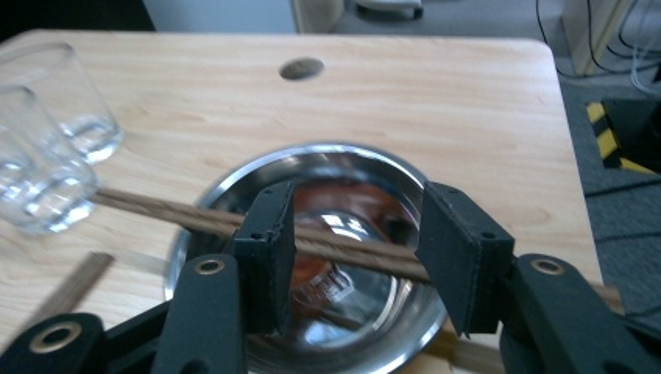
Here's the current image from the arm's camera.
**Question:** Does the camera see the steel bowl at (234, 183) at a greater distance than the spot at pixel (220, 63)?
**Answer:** No.

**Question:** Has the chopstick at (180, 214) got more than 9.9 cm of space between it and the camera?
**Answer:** Yes.

